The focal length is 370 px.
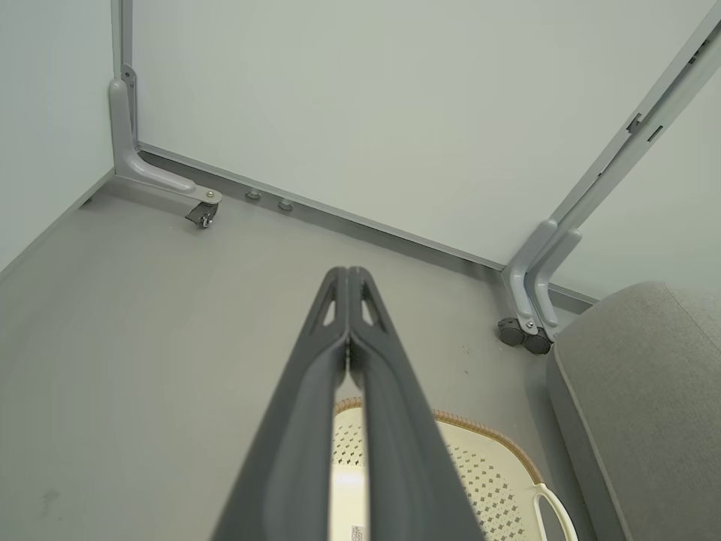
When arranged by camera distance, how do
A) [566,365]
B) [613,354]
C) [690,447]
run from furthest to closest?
1. [566,365]
2. [613,354]
3. [690,447]

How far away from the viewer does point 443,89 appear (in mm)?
690

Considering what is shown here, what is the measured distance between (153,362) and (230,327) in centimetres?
13.4

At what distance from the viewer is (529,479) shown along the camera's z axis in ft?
1.52

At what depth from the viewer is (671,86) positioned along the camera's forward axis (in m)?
0.68

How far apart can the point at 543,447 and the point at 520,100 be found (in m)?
0.65

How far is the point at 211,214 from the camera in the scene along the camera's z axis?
2.481ft

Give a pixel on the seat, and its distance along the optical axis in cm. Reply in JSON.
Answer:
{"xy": [668, 405], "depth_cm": 49.4}

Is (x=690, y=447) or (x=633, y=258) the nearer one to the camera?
(x=690, y=447)

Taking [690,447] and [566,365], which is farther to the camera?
[566,365]

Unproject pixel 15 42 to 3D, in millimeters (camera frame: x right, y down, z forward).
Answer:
(-392, -260, 365)

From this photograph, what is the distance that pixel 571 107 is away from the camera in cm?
70.2

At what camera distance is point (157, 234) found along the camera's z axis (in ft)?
2.37

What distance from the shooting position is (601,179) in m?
0.80

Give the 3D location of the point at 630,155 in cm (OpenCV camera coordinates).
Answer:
(55.0, -23.5, 75.8)

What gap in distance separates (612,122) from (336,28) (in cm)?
55.7

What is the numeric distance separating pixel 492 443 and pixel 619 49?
0.69 meters

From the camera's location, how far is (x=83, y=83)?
0.51m
